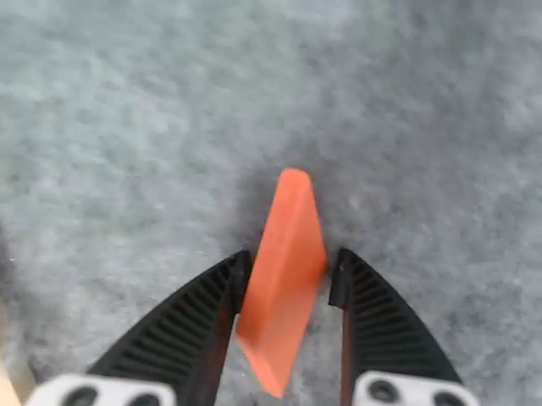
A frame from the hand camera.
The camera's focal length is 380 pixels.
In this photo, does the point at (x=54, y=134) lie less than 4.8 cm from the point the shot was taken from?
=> No
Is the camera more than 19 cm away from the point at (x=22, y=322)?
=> No
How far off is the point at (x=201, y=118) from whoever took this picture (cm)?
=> Around 11.5 cm.
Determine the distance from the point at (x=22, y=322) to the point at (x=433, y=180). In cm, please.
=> The distance is about 14.1 cm.
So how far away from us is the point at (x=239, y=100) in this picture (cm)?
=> It's 11.4 cm away.
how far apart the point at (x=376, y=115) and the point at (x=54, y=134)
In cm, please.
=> It's about 9.6 cm.
